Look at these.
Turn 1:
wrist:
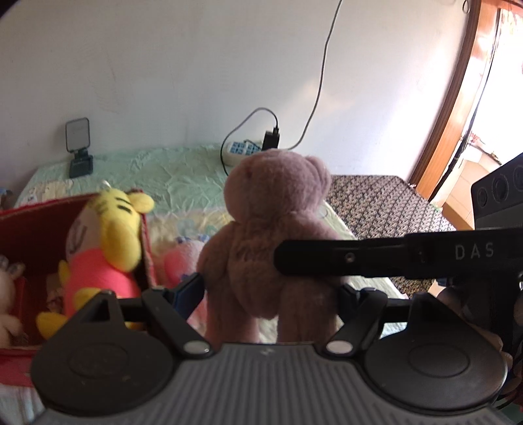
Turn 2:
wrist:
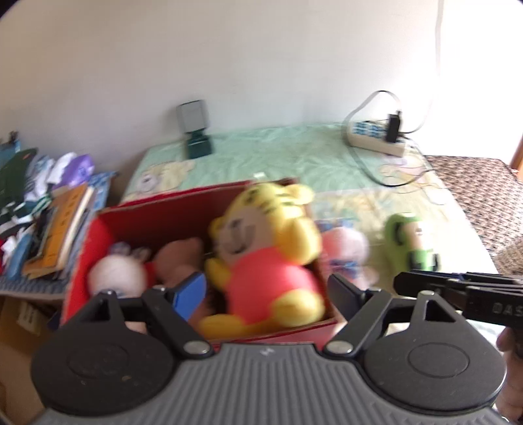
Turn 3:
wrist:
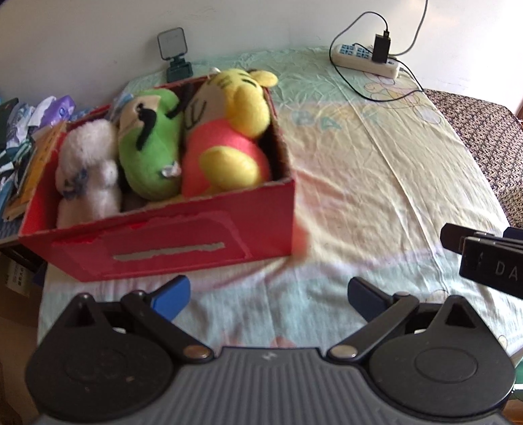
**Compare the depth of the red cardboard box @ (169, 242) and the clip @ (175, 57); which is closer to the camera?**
the red cardboard box

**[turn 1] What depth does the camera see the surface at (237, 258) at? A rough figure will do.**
12 centimeters

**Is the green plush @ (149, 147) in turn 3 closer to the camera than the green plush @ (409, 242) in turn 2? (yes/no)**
yes

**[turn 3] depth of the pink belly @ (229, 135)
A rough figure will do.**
21 centimeters

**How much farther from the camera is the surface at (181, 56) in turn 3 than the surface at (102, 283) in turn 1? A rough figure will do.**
41 centimeters

